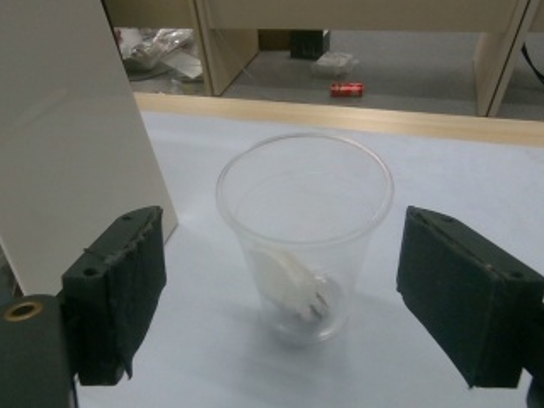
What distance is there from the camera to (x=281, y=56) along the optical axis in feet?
6.562

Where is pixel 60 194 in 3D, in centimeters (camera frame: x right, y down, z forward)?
(-9.6, -0.4, 16.0)

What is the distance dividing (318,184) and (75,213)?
0.116 meters

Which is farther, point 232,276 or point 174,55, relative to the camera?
point 174,55

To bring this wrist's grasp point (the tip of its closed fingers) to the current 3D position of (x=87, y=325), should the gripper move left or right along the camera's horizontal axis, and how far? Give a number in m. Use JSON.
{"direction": "left", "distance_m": 0.036}

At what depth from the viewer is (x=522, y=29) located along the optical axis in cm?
123.9

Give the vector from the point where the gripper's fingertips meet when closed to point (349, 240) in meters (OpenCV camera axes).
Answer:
(0.027, 0.007, 0.025)

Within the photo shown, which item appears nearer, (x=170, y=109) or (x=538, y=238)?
(x=538, y=238)

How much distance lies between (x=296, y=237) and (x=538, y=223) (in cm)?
18.6

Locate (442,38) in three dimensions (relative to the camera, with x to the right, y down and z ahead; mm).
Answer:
(897, -875, 2000)

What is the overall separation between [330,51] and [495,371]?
2.118 m

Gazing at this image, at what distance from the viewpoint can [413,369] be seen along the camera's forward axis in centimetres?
18.5

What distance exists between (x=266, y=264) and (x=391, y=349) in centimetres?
8.8

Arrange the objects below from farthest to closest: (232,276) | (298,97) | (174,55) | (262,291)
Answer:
1. (174,55)
2. (298,97)
3. (232,276)
4. (262,291)

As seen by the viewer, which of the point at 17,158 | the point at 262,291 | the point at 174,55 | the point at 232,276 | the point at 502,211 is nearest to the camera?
the point at 17,158

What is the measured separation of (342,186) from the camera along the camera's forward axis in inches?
6.62

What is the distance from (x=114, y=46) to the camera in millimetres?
180

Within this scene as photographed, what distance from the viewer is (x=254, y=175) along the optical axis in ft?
0.555

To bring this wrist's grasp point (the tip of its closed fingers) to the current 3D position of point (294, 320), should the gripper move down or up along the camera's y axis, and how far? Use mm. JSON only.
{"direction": "down", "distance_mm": 52}

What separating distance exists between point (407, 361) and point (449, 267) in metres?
0.129

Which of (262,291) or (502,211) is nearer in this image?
(262,291)

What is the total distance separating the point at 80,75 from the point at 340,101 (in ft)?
5.111

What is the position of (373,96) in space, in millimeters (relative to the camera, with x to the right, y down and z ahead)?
(436, -469, 1634)

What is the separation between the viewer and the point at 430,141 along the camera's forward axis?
31.7 cm

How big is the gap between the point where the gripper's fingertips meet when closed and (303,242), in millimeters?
32

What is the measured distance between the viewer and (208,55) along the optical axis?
159.6cm

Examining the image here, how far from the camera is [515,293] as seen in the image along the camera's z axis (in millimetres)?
68
